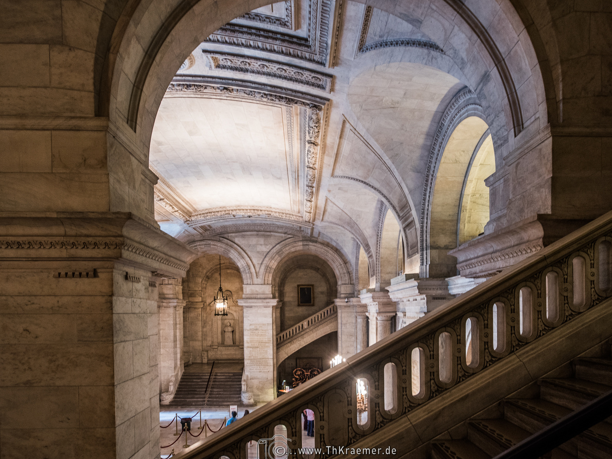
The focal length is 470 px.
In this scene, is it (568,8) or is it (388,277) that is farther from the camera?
(388,277)

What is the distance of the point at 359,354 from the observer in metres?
2.74

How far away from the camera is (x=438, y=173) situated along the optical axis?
7411 mm

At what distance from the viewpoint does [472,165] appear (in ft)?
23.7

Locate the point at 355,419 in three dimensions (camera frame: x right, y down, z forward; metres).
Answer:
(0.30, 1.12, 2.76)

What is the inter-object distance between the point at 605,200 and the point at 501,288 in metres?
1.40

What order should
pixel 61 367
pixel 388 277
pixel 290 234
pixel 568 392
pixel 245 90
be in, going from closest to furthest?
1. pixel 568 392
2. pixel 61 367
3. pixel 245 90
4. pixel 388 277
5. pixel 290 234

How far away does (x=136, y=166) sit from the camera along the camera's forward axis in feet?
12.4

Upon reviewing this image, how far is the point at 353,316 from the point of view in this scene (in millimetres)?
18130

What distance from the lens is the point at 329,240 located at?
1836 cm

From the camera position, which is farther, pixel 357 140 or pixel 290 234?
pixel 290 234

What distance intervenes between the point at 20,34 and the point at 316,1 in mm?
3169

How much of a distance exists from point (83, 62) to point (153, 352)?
2574 mm

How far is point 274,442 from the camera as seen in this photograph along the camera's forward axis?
275 centimetres

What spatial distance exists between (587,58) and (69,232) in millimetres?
3967

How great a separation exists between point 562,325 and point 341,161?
23.1 feet

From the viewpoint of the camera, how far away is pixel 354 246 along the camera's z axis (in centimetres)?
1743

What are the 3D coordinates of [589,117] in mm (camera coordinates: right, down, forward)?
(2175, -856, 3480)

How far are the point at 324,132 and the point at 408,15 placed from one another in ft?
13.8

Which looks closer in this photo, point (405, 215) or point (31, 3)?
point (31, 3)

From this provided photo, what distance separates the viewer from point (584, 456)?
7.34ft

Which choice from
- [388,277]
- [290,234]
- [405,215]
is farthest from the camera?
[290,234]

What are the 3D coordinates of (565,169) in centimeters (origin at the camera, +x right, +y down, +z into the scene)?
(197, -45, 345)
